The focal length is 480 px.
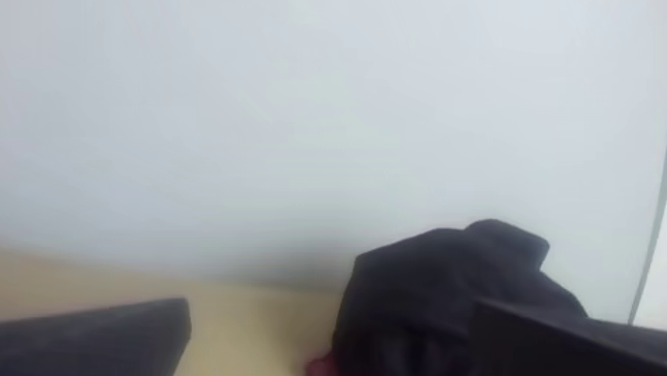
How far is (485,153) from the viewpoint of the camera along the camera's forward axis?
2.184ft

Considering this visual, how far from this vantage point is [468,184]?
676 mm

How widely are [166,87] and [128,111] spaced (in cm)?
6.9

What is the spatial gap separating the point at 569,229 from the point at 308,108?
0.440 metres

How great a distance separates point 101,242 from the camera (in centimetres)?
69.7

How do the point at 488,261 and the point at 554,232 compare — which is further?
the point at 554,232

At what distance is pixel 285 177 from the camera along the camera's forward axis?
674 millimetres

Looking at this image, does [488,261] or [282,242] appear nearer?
[488,261]

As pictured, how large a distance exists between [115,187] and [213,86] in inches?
8.56

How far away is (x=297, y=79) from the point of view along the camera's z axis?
64.4cm

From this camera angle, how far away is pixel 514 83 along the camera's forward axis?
64.3cm

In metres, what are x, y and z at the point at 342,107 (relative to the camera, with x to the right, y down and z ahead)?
(0.012, -0.110, 0.652)

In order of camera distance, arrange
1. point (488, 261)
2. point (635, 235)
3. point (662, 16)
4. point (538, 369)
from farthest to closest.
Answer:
point (635, 235) > point (662, 16) > point (488, 261) > point (538, 369)

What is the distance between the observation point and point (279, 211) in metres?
0.686

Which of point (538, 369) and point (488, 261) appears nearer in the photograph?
point (538, 369)

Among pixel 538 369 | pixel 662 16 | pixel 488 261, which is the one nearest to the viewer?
pixel 538 369

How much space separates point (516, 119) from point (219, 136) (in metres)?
0.424

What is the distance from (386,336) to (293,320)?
0.181 meters

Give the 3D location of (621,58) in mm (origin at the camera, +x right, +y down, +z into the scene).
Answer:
(445, -201, 631)

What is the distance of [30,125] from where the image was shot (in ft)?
2.154

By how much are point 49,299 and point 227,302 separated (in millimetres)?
211

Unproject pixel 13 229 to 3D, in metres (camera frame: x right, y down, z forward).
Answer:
(-0.550, 0.070, 0.694)

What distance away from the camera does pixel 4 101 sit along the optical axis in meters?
0.647
